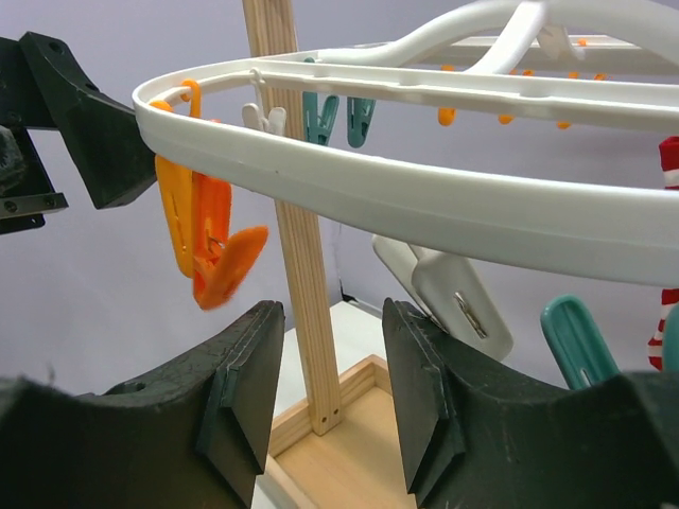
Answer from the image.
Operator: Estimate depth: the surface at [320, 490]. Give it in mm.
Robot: 498 mm
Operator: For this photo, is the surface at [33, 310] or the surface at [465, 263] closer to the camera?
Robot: The surface at [465, 263]
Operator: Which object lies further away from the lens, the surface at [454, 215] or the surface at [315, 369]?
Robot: The surface at [315, 369]
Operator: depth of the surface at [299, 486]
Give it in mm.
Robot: 507 mm
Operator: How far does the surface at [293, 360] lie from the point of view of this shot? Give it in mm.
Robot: 753 mm
